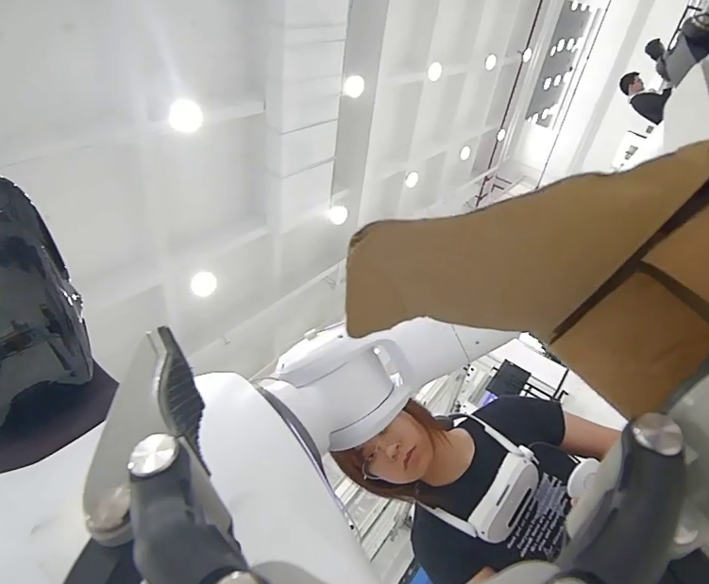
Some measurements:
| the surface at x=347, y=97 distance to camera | 4.66 m |
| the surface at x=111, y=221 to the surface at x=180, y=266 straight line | 0.71 m |
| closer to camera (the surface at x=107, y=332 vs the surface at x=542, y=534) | The surface at x=542, y=534 |
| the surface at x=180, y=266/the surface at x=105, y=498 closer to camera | The surface at x=105, y=498 |
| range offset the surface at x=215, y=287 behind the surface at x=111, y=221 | 0.87 m |
